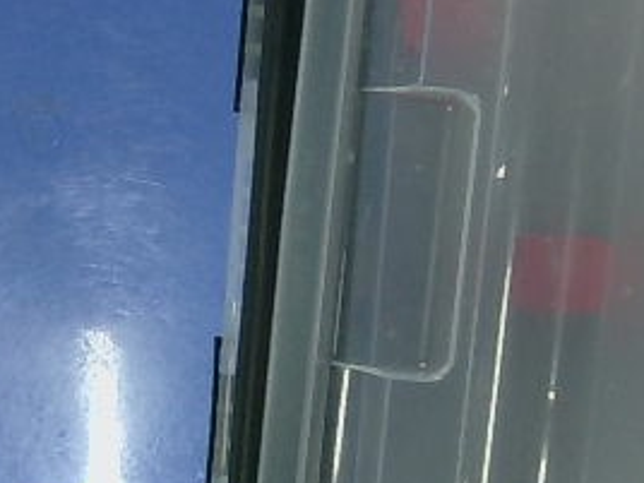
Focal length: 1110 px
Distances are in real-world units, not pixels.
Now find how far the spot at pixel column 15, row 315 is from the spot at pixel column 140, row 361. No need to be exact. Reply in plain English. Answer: 6 centimeters or so.
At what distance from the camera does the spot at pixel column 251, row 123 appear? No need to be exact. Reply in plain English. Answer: It's roughly 33 centimeters from the lens.
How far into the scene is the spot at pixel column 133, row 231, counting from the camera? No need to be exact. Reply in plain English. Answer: 50 centimeters.
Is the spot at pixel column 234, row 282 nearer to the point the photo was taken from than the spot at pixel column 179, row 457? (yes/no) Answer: yes
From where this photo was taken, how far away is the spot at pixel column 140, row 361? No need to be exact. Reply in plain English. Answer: Estimated at 50 centimeters.
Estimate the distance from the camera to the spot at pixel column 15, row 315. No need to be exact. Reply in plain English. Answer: Around 50 centimeters.
